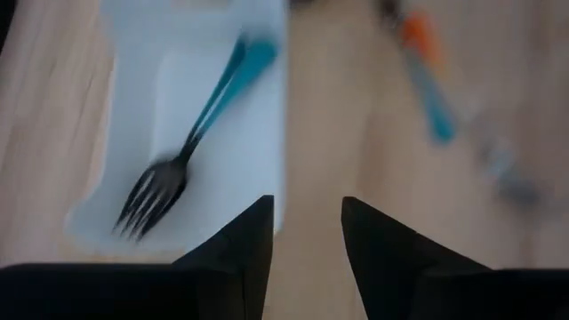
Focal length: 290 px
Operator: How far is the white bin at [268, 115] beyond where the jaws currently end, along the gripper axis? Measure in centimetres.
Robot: 15.5 centimetres
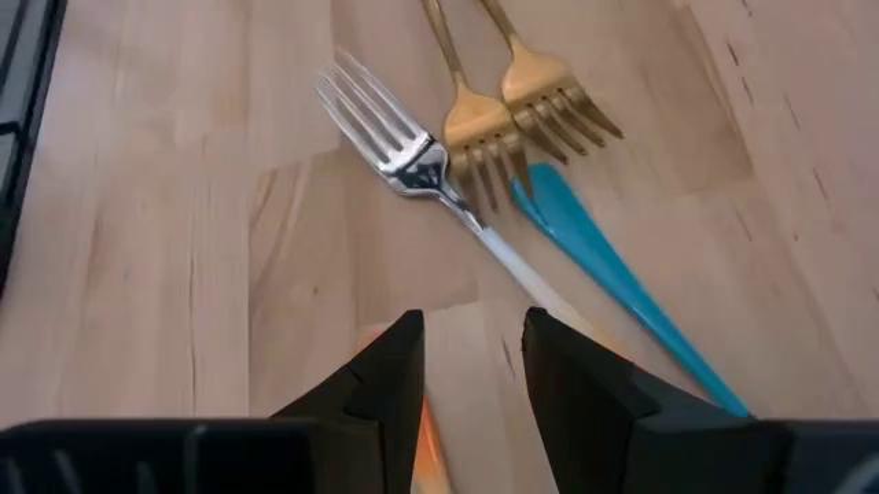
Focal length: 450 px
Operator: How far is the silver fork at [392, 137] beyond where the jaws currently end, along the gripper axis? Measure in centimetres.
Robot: 8.8 centimetres
